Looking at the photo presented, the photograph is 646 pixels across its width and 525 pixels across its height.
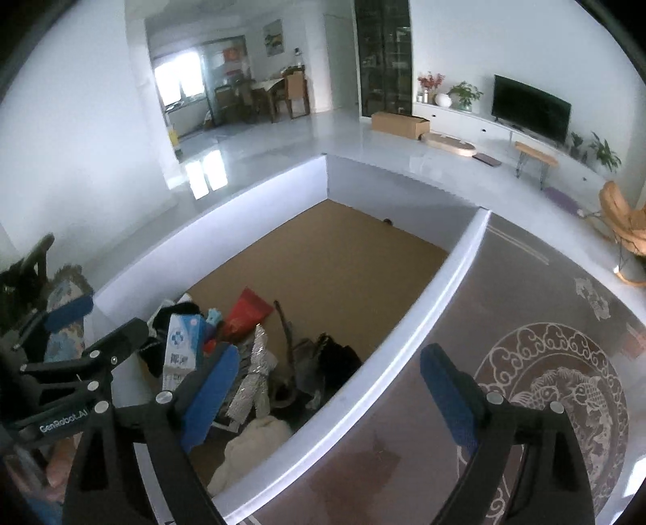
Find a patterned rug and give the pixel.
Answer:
(545, 384)

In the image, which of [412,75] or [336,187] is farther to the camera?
[412,75]

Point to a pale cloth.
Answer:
[254, 444]

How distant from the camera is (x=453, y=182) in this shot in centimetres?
169.9

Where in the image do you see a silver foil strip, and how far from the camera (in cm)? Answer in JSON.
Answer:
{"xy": [256, 372], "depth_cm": 22.5}

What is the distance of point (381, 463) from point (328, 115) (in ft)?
13.456

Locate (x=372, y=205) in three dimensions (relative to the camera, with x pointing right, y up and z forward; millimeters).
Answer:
(85, 131, 435)

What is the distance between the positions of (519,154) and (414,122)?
47.21 inches

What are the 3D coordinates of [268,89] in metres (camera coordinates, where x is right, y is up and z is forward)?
(-0.954, 3.117, 3.177)

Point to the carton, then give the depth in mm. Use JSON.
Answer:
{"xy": [182, 347], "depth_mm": 201}

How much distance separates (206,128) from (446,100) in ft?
13.646

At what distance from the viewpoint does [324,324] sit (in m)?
0.304

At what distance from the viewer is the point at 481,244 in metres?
0.393

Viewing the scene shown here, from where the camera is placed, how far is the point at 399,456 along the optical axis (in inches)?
7.73

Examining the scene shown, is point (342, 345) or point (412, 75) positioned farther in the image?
point (412, 75)

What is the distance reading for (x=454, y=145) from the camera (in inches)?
82.95

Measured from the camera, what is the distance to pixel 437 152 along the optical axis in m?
2.137

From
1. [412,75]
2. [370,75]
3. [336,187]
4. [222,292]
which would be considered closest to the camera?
[222,292]

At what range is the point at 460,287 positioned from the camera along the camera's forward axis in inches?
13.09

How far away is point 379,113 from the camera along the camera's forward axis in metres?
2.499

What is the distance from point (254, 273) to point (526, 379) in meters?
0.420
